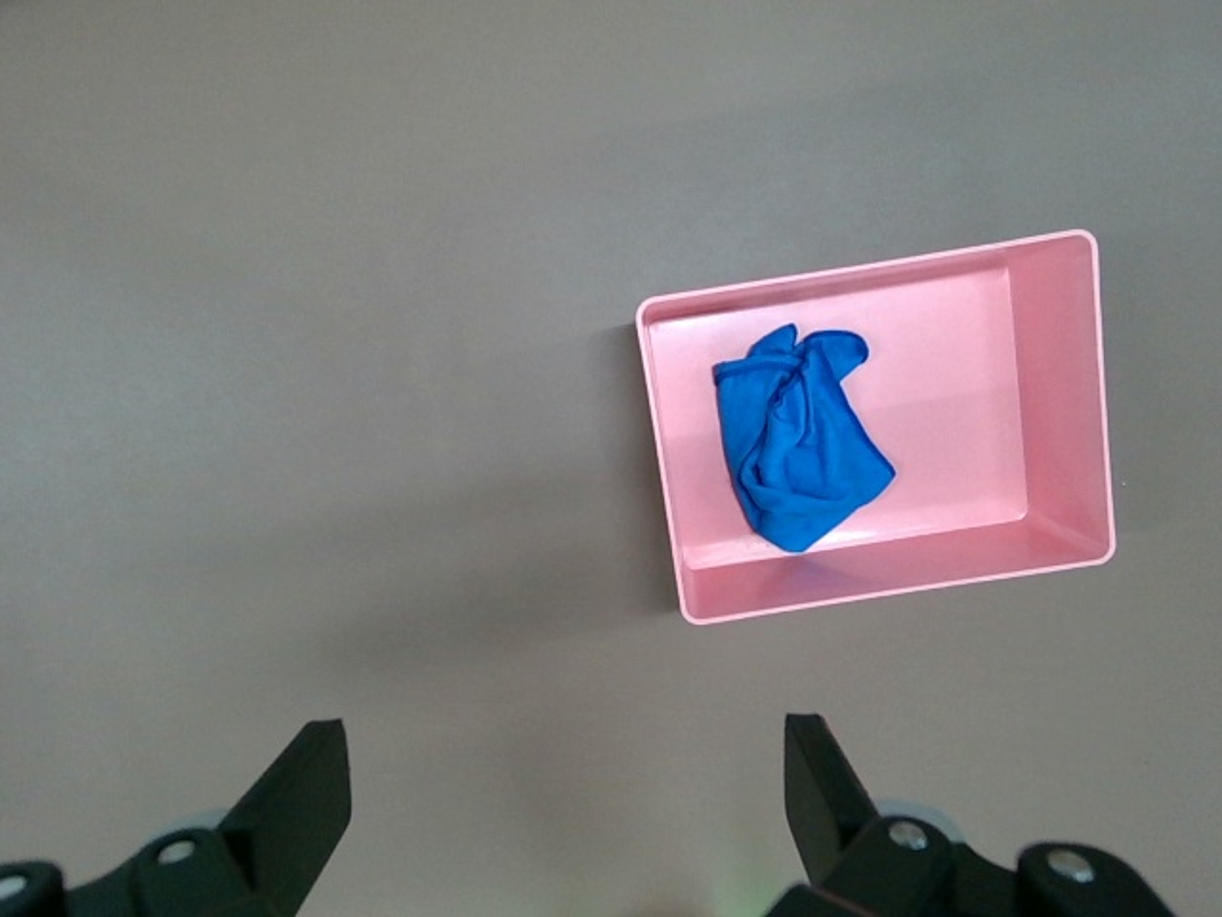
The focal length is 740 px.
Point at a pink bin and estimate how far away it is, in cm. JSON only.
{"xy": [978, 390], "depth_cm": 61.6}
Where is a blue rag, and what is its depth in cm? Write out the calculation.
Pixel: (804, 459)
Edge pixels: (780, 328), (825, 534)
Size in pixels = √((825 − 780)² + (534 − 328)²) = 211 px
Real size ≈ 17.4 cm
Depth = focal length × real size / size in pixels = 740 × 17.4 / 211 = 61.0 cm
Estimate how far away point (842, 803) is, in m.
0.116
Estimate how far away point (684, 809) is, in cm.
68.1
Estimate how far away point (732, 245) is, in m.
0.603
